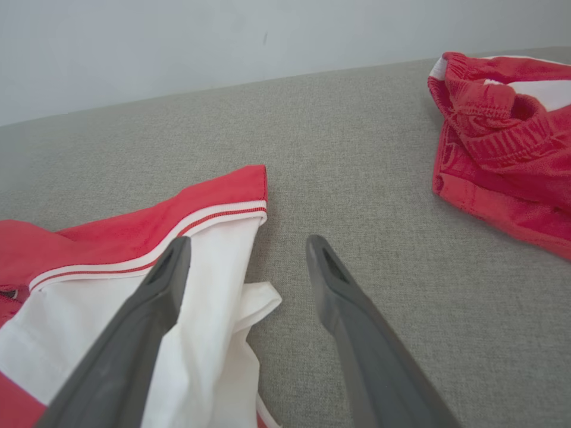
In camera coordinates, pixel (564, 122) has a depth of 0.19m.
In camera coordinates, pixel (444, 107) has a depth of 0.23m.
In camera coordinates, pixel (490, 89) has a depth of 0.17m.
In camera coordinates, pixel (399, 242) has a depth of 0.18m.
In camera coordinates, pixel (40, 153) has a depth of 0.32m.
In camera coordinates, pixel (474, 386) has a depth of 0.14m.
